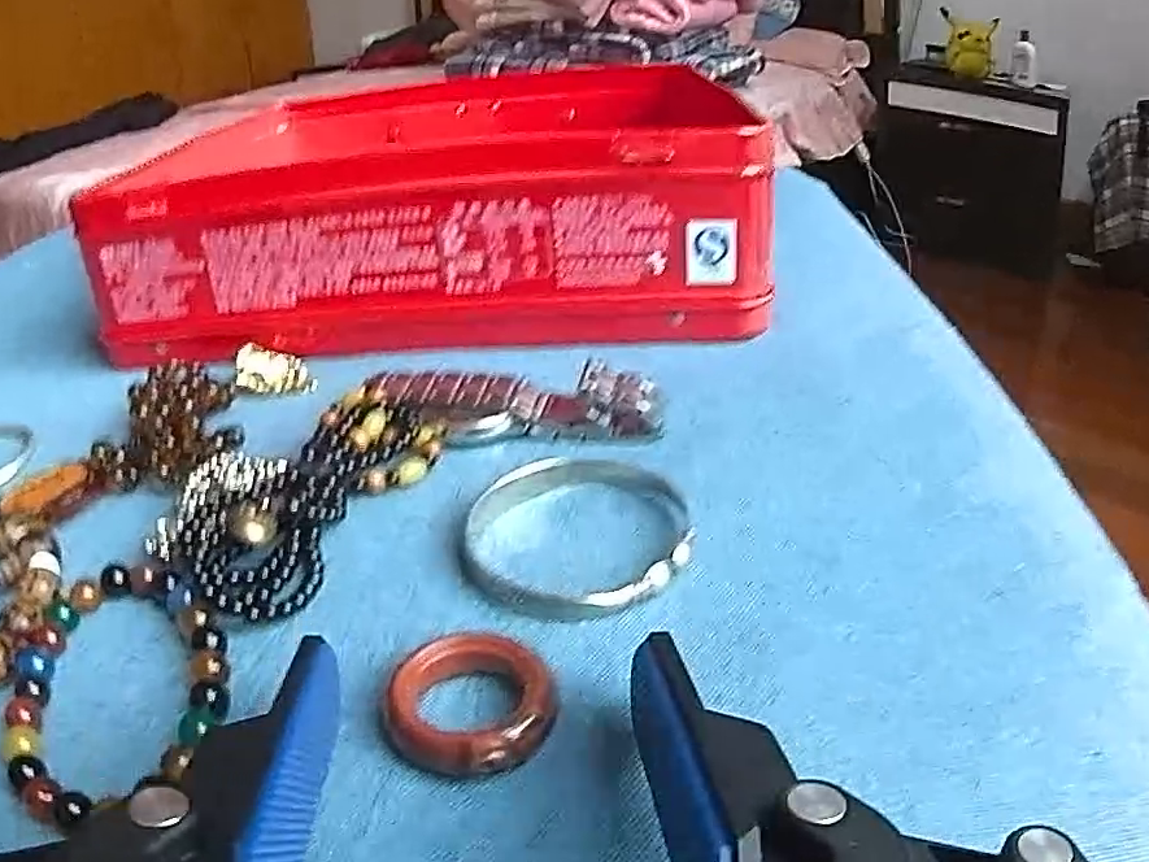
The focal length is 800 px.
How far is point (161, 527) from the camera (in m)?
0.171
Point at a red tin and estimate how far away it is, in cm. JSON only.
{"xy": [434, 239], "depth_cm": 24.0}
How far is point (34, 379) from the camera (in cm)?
28.9
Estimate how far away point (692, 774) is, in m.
0.081
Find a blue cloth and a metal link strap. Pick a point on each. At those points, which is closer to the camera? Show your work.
Blue cloth: at (938, 551), depth ≈ 15.0 cm
Metal link strap: at (522, 395), depth ≈ 21.4 cm
Comparison: 15.0 < 21.4
Closer: blue cloth
